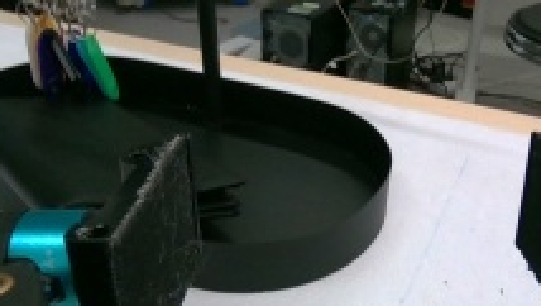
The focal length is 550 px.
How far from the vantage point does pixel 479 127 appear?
387 mm

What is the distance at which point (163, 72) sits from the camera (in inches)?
16.24

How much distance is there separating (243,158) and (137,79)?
0.390 feet

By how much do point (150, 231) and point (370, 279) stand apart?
0.187 m

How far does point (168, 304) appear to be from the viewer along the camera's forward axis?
3.79 inches

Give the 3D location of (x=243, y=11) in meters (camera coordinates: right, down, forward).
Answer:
(-0.130, -0.735, 2.975)

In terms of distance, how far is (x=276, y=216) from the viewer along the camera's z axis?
304mm

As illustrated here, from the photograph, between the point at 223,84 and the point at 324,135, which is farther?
the point at 223,84

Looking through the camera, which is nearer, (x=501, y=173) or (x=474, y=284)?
(x=474, y=284)

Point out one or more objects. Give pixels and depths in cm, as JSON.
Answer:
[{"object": "tray", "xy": [309, 238], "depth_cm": 24.1}]

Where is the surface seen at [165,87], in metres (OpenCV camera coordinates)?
(-0.075, -0.047, 0.415)

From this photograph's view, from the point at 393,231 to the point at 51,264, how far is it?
8.91 inches

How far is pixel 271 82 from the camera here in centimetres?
49.6

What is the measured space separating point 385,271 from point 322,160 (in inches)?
4.26

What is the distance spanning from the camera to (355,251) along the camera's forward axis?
0.867 ft

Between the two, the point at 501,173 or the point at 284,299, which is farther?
the point at 501,173

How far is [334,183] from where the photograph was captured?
0.331 m

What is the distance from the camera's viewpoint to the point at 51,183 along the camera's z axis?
0.263 meters
